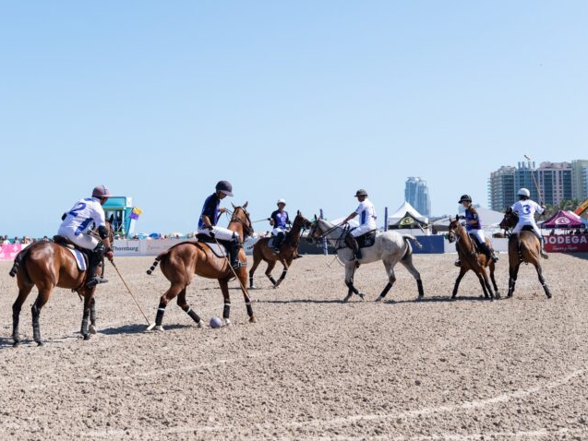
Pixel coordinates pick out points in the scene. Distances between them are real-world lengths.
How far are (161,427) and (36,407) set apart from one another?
1.36 meters

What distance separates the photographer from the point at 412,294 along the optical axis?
1589 cm

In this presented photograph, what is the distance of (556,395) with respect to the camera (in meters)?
6.43

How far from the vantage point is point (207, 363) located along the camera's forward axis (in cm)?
799

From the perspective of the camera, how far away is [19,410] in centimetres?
604

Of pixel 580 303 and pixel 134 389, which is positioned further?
pixel 580 303

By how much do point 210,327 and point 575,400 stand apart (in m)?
5.98

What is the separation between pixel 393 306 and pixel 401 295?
2.32 metres

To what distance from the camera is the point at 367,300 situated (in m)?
14.7

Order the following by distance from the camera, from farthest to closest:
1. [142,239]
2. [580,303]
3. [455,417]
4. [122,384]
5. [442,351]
[142,239] → [580,303] → [442,351] → [122,384] → [455,417]

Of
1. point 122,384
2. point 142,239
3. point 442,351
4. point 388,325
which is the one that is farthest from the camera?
point 142,239

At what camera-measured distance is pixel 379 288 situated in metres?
17.8

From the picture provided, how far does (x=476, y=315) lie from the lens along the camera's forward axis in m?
11.8

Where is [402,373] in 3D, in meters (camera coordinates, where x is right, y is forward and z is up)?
(1.14, 7.36, -1.59)

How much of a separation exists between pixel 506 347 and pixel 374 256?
19.0 feet

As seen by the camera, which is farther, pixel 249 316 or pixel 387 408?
pixel 249 316

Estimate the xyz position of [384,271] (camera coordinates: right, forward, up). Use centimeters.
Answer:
(310, 2419, -176)

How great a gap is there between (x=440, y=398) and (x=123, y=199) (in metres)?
53.8

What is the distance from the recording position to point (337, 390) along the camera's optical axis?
664cm

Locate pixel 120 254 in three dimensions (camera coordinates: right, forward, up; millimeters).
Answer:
(-11391, 45655, -2213)

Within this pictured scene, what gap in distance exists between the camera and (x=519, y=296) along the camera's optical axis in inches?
588

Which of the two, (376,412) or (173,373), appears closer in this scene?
(376,412)

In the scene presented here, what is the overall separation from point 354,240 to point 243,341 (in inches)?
218
